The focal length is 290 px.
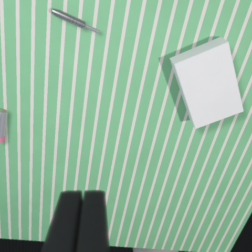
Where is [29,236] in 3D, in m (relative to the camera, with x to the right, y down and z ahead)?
(-0.158, 0.182, 0.464)

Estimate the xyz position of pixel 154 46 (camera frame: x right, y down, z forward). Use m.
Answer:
(0.031, -0.089, 0.324)

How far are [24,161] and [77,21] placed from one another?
0.202 m

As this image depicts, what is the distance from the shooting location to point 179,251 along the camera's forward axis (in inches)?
75.93

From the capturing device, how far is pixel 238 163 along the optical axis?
42.0 centimetres

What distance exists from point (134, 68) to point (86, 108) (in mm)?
77

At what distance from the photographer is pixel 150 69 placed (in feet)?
1.108

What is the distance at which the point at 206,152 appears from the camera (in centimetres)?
40.6

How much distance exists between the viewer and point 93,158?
39.5 cm

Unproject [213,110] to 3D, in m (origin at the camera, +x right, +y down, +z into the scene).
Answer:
(0.102, -0.019, 0.345)

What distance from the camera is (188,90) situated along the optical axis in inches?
12.98

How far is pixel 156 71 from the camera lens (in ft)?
1.115

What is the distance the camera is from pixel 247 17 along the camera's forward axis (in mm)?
319

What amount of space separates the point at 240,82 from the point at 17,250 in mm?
1871

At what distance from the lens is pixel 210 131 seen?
0.389 metres
